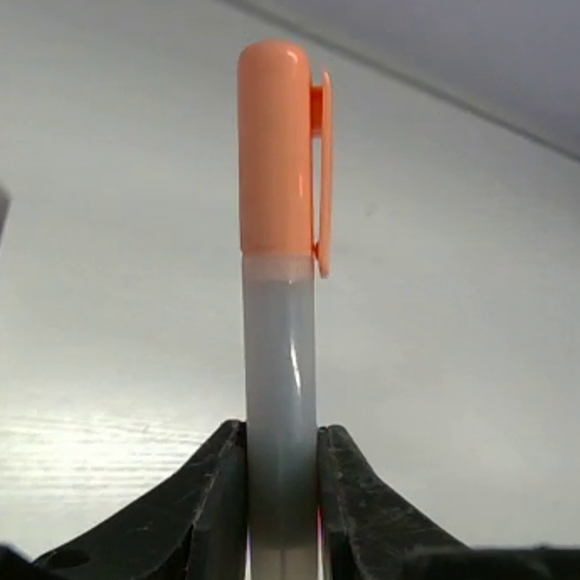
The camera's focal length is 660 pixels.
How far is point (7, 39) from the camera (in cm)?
44.1
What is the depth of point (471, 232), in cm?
66.6
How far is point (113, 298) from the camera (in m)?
0.413
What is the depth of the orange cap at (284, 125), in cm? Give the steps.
Physical size ≈ 3.7 cm
Edge pixels: (283, 42), (287, 254)
Apparent size = √((287 − 283)² + (254 − 42)²) = 212 px
Distance = focal length × physical size ÷ apparent size = 660 × 3.7 ÷ 212 = 11.5 cm
